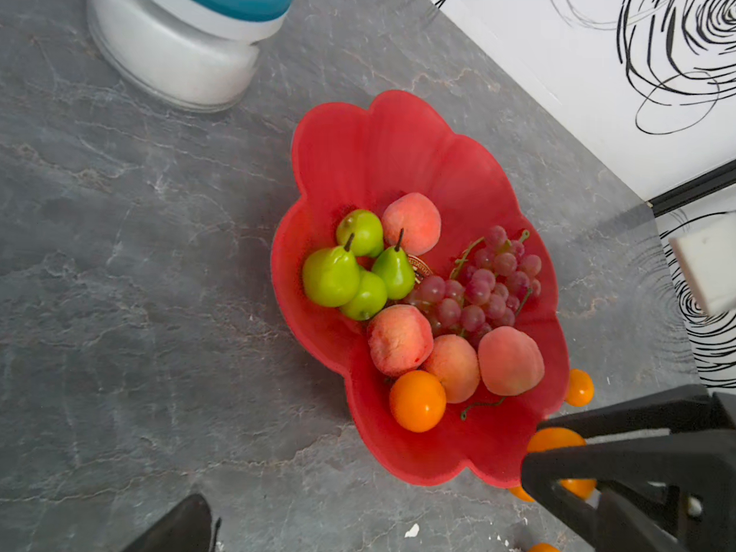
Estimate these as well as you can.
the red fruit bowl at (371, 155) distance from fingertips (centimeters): 23.4
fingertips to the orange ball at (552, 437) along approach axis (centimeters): 7.3
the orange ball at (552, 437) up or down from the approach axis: down
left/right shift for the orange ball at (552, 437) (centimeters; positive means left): -7.0
